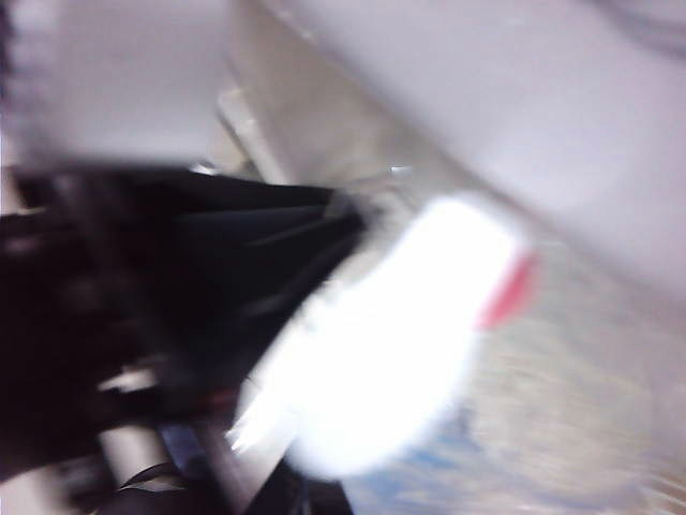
Query: distance from camera to the surface at 50,374, in cm?
Result: 9.3
Query: Give an estimate of the distance between the surface at 299,467 and the surface at 3,332. I need it in cm.
Result: 6.0
Query: What's the depth to the surface at 3,332, in cm?
Result: 9.0
Query: Tell me the distance from the viewpoint to the surface at 178,279. I need it in cm.
Result: 11.0
